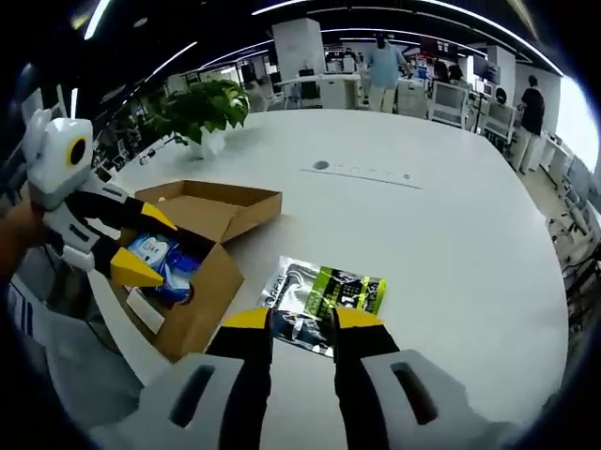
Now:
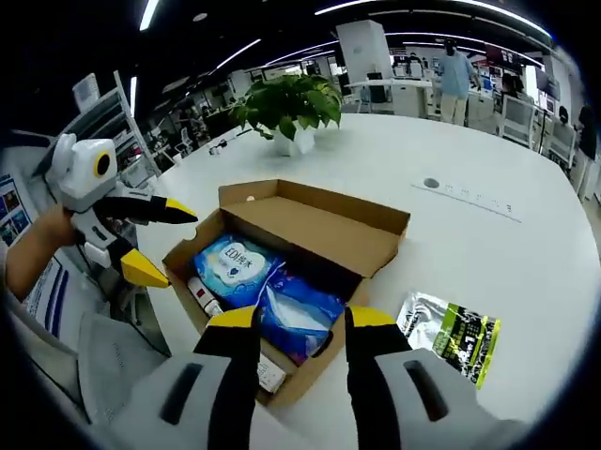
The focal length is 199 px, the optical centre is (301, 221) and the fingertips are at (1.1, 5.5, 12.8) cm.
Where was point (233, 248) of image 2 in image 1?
[148, 242]
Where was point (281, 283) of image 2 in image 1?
[175, 260]
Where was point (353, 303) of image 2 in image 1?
[206, 261]
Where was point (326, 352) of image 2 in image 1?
[193, 301]
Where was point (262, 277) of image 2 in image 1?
[163, 258]
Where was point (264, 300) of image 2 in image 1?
[163, 274]
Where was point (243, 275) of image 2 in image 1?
[152, 259]
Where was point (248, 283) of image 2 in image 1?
[155, 265]
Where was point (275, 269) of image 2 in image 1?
[171, 250]
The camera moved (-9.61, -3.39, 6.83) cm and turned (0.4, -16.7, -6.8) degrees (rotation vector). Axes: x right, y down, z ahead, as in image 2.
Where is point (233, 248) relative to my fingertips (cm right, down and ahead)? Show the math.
In image 1: (148, 242)
Lens distortion: too large to triangulate
Depth ≈ 33.1 cm
Right of the camera ≈ -11.9 cm
Down from the camera ≈ 4.8 cm
Offset = (right, down, depth) − fingertips = (-11.9, 4.8, 33.1) − (1.1, 5.5, 12.8) = (-13.0, -0.7, 20.3) cm
Between the fingers? no
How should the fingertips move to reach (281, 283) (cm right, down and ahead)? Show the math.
In image 1: (175, 260)
Lens distortion: too large to triangulate
Depth ≈ 24.4 cm
Right of the camera ≈ -2.6 cm
Down from the camera ≈ 8.0 cm
Offset = (right, down, depth) − fingertips = (-2.6, 8.0, 24.4) − (1.1, 5.5, 12.8) = (-3.7, 2.5, 11.6) cm
Between the fingers? no
